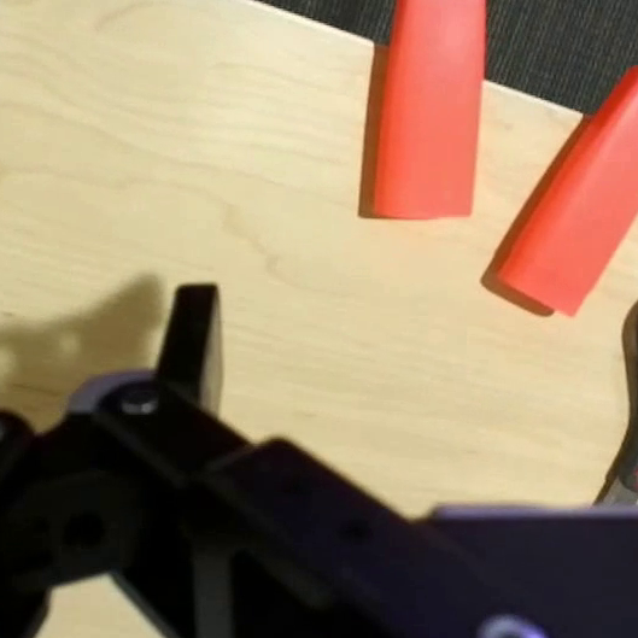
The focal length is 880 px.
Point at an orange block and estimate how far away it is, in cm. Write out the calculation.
Position in the image: (432, 94)
Edges: (373, 82), (481, 91)
Apparent size = sqrt((481 - 373)**2 + (91 - 82)**2) = 108 px
True size ~ 4.5 cm
Distance = focal length * true size / apparent size = 880 * 4.5 / 108 = 36.7 cm
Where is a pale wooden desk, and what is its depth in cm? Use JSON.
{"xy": [245, 156], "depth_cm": 36.9}
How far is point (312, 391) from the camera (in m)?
0.398
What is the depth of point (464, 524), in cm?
9.6
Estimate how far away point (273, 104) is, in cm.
36.6
